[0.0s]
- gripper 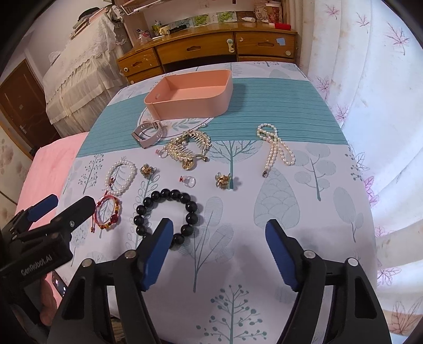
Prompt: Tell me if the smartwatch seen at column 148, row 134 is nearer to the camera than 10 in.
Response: no

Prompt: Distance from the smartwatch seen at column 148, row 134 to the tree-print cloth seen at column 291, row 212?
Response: about 13.7 in

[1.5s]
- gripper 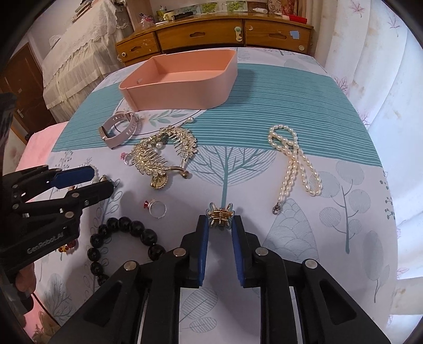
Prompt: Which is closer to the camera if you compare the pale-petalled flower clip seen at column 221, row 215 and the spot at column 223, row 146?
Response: the pale-petalled flower clip seen at column 221, row 215

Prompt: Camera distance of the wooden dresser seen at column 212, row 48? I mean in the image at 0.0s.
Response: about 35.2 in

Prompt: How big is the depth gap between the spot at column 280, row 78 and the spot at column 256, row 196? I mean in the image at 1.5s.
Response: about 4.0 in

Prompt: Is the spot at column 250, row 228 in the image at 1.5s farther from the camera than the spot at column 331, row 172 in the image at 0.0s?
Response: no

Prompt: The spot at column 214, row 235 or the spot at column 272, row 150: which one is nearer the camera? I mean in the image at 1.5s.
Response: the spot at column 214, row 235

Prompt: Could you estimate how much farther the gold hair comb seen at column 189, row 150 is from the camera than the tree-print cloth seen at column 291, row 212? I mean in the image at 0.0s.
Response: about 3.2 in

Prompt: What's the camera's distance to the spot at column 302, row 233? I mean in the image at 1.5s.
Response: about 5.6 in

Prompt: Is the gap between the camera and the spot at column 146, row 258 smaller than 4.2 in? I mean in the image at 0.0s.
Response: yes

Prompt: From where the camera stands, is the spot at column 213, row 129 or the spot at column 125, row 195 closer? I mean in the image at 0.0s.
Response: the spot at column 125, row 195

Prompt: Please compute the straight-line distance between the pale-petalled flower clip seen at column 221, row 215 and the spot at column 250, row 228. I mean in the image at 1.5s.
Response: about 1.2 in

